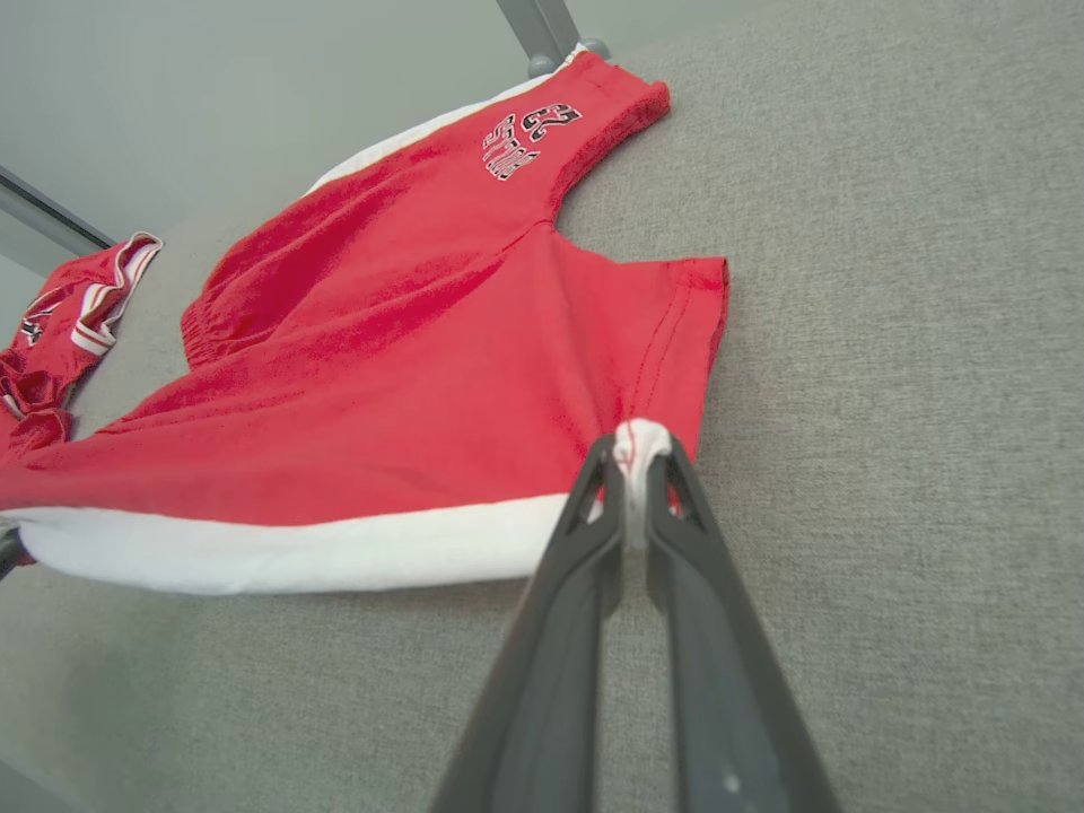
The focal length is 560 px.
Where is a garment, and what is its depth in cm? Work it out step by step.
Location: (399, 363)
Edges: (21, 535), (667, 261)
Span in pixels = sqrt((667 - 21)**2 + (535 - 261)**2) = 702 px
Physical span ~ 28.4 cm
Depth = focal length * physical span / span in pixels = 560 * 28.4 / 702 = 22.7 cm
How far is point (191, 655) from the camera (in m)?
0.262
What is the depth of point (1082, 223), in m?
0.178
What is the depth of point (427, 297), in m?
0.262
